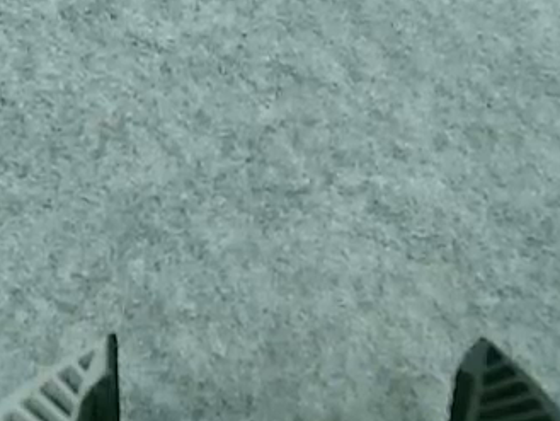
<question>What's the depth to the grey felt worktop at (x=218, y=72)?
(1) 22 cm
(2) 40 cm
(3) 73 cm
(4) 12 cm</question>
<answer>1</answer>
<question>If you stretched a string from the surface at (x=344, y=0) straight to the grey felt worktop at (x=218, y=72), how long would it be?
(1) 6 cm
(2) 8 cm
(3) 4 cm</question>
<answer>1</answer>
<question>Between the surface at (x=74, y=126) and the surface at (x=513, y=171), which is further from where the shot was taken?
(1) the surface at (x=513, y=171)
(2) the surface at (x=74, y=126)</question>
<answer>1</answer>
<question>Has the surface at (x=240, y=396) got more than 7.2 cm of space between it and the camera?
(1) No
(2) Yes</question>
<answer>2</answer>
<question>If you stretched a string from the surface at (x=361, y=98) straight to the surface at (x=240, y=396), how long would it be?
(1) 47 cm
(2) 10 cm
(3) 22 cm</question>
<answer>2</answer>
<question>How much is the distance from the surface at (x=513, y=171) to the surface at (x=62, y=324)?
(1) 7 cm
(2) 15 cm</question>
<answer>2</answer>
<question>Which one's further back, the surface at (x=62, y=324) or the surface at (x=288, y=38)?
(1) the surface at (x=288, y=38)
(2) the surface at (x=62, y=324)</question>
<answer>1</answer>
